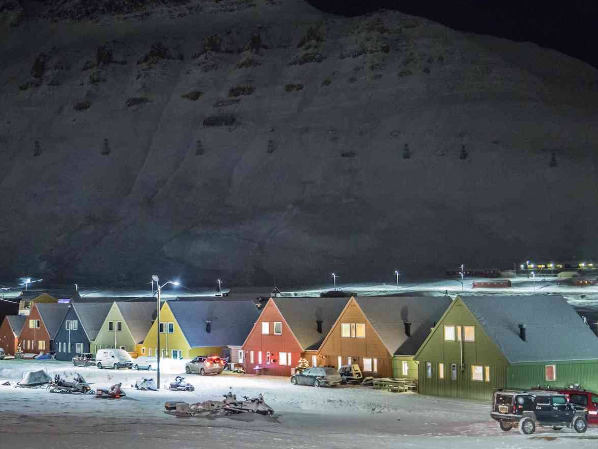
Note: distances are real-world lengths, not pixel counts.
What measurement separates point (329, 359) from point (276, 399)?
14153 mm

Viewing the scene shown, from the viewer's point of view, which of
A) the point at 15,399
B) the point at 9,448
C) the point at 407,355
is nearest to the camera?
the point at 9,448

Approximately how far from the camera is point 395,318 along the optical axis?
193 feet

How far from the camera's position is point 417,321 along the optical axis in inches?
2318

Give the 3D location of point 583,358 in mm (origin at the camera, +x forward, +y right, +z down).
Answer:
(48629, 14600, 6867)

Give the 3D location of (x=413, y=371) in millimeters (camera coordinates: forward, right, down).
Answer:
(55377, 6697, 8577)

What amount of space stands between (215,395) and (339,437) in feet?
52.5

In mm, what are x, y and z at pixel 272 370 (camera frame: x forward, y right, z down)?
(64225, -1763, 9833)

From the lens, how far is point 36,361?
79.7 m

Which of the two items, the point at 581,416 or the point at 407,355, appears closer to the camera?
the point at 581,416

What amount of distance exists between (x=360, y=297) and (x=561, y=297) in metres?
12.7

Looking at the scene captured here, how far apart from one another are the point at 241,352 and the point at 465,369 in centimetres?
2367

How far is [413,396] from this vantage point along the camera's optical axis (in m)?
48.7

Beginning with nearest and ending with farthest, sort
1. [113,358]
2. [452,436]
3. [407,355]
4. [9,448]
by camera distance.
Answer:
[9,448]
[452,436]
[407,355]
[113,358]

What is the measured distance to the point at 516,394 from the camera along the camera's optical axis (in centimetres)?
3528

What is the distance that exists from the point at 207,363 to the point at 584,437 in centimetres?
3244

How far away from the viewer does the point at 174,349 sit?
72.2 metres

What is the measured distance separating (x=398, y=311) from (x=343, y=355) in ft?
14.7

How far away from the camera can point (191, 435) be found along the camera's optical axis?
32.6 meters

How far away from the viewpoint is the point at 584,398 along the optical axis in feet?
119

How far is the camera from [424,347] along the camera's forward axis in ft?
166

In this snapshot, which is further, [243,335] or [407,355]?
[243,335]

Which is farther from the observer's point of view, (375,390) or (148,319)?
(148,319)
